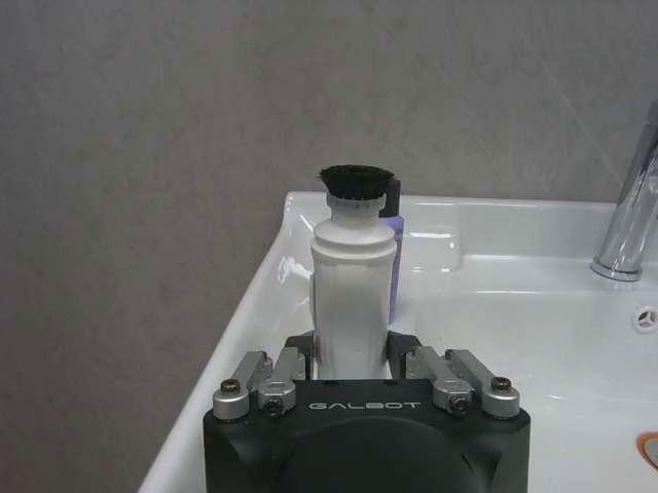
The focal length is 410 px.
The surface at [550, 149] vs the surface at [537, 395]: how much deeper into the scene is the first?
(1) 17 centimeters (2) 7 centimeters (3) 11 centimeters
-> (2) 7 centimeters
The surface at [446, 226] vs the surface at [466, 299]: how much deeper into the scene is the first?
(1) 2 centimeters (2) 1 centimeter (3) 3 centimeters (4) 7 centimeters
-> (4) 7 centimeters
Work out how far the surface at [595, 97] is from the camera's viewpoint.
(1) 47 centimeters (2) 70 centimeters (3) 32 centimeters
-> (1) 47 centimeters
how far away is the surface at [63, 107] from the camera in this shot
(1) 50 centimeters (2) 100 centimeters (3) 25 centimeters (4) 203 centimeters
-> (1) 50 centimeters
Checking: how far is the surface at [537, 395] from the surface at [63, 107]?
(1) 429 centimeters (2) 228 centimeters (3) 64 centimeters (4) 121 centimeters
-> (3) 64 centimeters
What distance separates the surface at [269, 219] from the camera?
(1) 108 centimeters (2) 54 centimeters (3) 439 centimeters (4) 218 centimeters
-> (2) 54 centimeters
